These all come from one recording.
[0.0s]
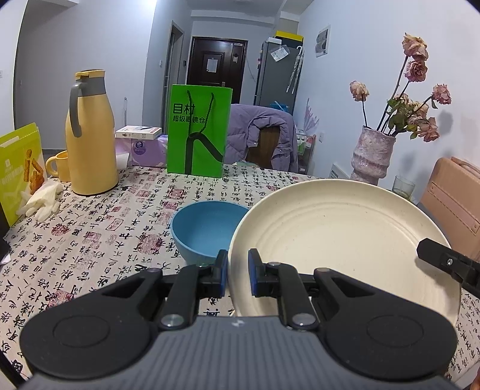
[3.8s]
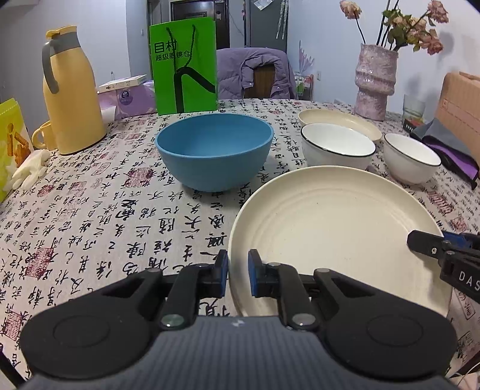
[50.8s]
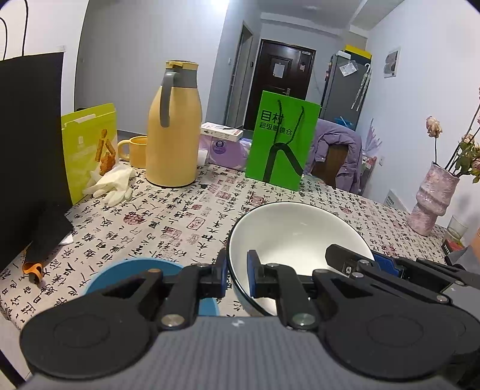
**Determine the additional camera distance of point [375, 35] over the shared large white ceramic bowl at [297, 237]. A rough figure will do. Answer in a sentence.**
Seen from the camera, point [375, 35] lies further off than the shared large white ceramic bowl at [297, 237] by about 2.0m.

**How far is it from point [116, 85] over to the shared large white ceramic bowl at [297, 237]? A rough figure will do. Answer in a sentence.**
Point [116, 85] and the shared large white ceramic bowl at [297, 237] are 3.8m apart.

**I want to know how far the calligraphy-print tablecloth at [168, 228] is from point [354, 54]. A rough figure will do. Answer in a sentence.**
Measured point to point, the calligraphy-print tablecloth at [168, 228] and point [354, 54] are 3.5m apart.

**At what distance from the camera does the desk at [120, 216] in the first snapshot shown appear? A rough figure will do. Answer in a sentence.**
The depth of the desk at [120, 216] in the first snapshot shown is 0.4m.

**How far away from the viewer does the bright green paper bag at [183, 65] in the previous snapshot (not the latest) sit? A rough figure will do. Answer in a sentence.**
The distance from the camera to the bright green paper bag at [183, 65] in the previous snapshot (not the latest) comes out to 0.5m.

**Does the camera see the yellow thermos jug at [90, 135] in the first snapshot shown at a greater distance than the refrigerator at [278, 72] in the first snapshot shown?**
No.

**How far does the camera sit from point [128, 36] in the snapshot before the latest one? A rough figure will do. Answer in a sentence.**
The distance from the camera to point [128, 36] in the snapshot before the latest one is 2.0m.

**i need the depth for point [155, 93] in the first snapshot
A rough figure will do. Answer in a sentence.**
The z-distance from the camera to point [155, 93] in the first snapshot is 2.9m.

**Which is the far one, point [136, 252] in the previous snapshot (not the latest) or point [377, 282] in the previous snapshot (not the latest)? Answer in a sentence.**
Of point [136, 252] in the previous snapshot (not the latest) and point [377, 282] in the previous snapshot (not the latest), the one with the larger depth is point [136, 252] in the previous snapshot (not the latest).

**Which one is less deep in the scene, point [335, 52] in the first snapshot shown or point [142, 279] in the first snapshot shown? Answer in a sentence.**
Of point [335, 52] in the first snapshot shown and point [142, 279] in the first snapshot shown, the lower depth value goes to point [142, 279] in the first snapshot shown.

